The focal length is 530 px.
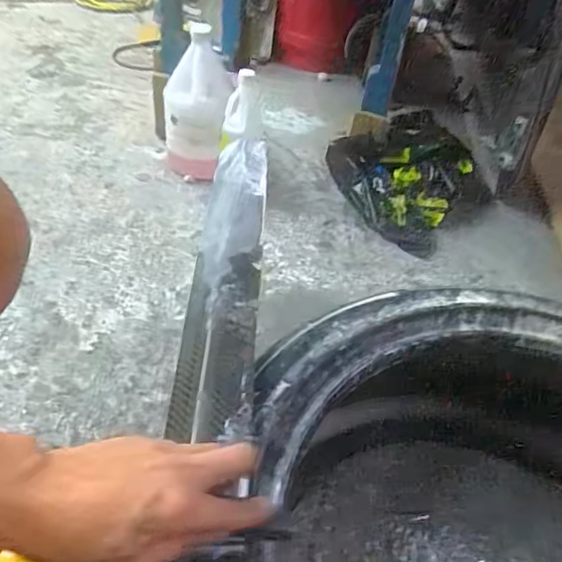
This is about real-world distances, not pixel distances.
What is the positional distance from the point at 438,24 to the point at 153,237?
1866 millimetres

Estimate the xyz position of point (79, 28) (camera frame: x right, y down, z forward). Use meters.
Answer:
(-0.712, -0.894, 1.885)

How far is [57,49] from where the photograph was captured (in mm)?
1712

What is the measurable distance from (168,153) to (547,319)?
3.019 feet

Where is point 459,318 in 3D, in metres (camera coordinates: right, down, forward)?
(0.200, 0.042, 0.597)

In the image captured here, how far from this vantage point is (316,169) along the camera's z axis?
127.8 cm

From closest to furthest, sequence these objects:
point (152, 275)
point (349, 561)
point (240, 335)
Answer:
point (240, 335), point (349, 561), point (152, 275)

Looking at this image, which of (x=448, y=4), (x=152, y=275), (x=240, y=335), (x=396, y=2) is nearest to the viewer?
(x=240, y=335)

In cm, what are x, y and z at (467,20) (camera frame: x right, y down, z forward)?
(78.2, -109.1, 223.8)

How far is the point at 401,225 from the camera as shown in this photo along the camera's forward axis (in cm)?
112.6

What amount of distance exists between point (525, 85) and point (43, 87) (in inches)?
48.94

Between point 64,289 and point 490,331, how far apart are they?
0.68 m

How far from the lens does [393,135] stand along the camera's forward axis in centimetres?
117.9

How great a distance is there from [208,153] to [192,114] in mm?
86

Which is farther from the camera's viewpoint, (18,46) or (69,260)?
(18,46)

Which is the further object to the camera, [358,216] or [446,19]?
[446,19]

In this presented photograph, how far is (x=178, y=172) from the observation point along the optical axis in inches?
48.32

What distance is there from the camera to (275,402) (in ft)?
1.55

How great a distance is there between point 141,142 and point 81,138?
141mm

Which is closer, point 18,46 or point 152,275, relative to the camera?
point 152,275

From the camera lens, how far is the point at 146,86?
1.53m

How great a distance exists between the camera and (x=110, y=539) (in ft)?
0.94

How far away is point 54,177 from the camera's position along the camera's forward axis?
1.16 m
